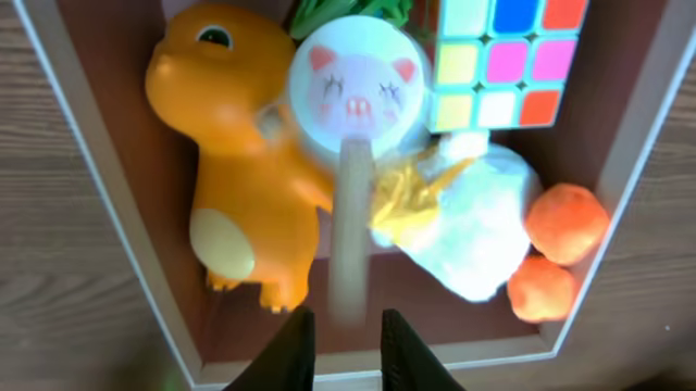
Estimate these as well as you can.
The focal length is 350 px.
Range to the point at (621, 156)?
The scene depth at the point at (621, 156) is 13.4 centimetres.
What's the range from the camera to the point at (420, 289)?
The point at (420, 289) has a depth from the camera of 23.4 centimetres.
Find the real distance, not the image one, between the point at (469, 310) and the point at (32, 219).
Measured in 3D, the distance from the point at (469, 310) to the point at (32, 219) is 28.2 centimetres.
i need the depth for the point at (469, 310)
The scene depth at the point at (469, 310) is 21.5 centimetres.
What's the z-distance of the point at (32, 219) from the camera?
Along the camera's viewing axis, the point at (32, 219) is 22.4 centimetres out.
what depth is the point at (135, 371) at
Relative to the camera, the point at (135, 371) sits at a depth of 31.1 centimetres.
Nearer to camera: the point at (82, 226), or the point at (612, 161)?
Looking at the point at (82, 226) and the point at (612, 161), what sits nearer the lens is the point at (612, 161).
